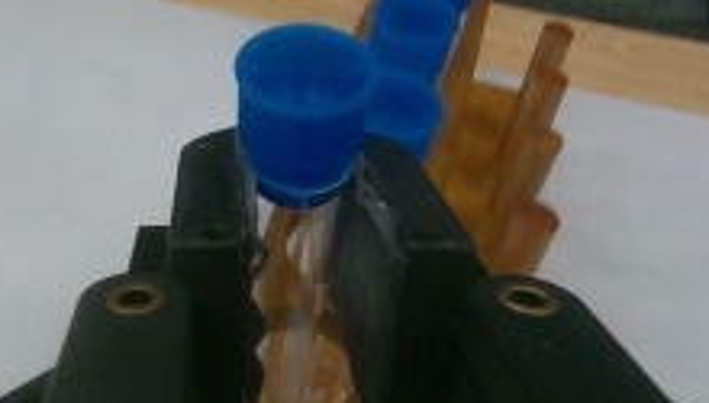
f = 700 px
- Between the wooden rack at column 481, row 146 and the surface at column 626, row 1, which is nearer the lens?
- the wooden rack at column 481, row 146
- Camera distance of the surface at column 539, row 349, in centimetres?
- 6.7 cm
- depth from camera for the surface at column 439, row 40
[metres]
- 0.129 m
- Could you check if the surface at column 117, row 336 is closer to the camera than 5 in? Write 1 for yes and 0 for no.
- 1
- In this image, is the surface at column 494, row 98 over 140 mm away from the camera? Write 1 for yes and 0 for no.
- 1
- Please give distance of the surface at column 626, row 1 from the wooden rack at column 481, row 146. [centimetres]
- 155.0 cm
